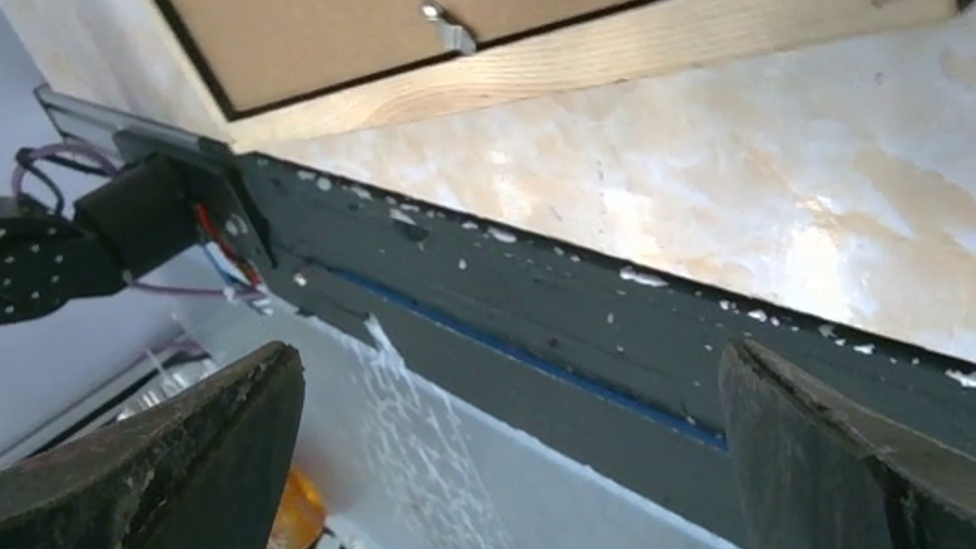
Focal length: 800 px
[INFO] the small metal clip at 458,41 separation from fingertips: 11.3 centimetres
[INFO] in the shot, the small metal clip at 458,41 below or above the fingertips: above
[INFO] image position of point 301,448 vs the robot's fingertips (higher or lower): lower
